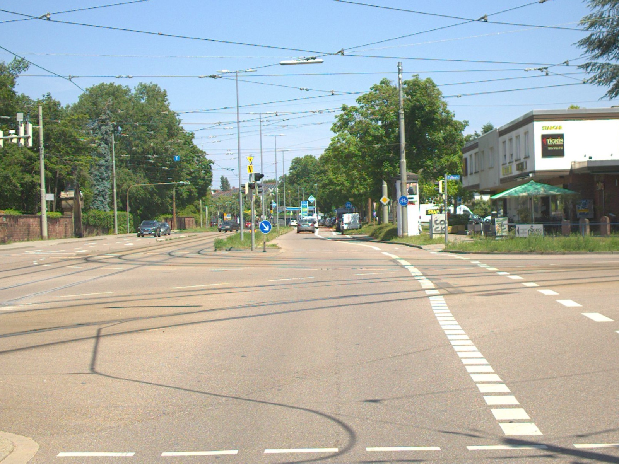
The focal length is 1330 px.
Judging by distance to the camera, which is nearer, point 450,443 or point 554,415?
point 450,443

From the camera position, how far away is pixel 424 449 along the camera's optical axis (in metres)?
8.65

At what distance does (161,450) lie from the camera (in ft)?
28.6

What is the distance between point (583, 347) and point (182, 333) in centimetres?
528

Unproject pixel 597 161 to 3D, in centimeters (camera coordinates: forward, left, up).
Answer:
(6867, -1496, 365)

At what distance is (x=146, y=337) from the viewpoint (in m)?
16.6

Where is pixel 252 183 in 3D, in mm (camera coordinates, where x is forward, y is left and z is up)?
(62751, 2726, 2262)

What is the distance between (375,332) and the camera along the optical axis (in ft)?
55.9

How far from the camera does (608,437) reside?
8.99 meters

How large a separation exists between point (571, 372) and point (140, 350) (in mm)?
5179

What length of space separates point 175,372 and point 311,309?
27.6 ft

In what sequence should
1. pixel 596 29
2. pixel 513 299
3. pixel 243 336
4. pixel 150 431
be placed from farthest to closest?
1. pixel 596 29
2. pixel 513 299
3. pixel 243 336
4. pixel 150 431

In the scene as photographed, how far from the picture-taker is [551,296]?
23.1m

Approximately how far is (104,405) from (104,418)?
697 millimetres

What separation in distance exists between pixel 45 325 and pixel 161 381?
286 inches

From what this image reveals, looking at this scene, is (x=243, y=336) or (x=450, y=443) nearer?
(x=450, y=443)

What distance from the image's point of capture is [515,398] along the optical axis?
426 inches

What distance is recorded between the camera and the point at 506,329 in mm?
17254

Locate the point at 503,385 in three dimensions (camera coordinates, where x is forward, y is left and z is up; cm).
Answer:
(1164, -170, -134)

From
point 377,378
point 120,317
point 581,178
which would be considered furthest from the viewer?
point 581,178

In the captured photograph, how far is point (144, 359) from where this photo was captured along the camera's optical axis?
14.2m

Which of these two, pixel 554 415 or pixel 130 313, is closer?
pixel 554 415

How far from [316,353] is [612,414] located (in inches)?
201
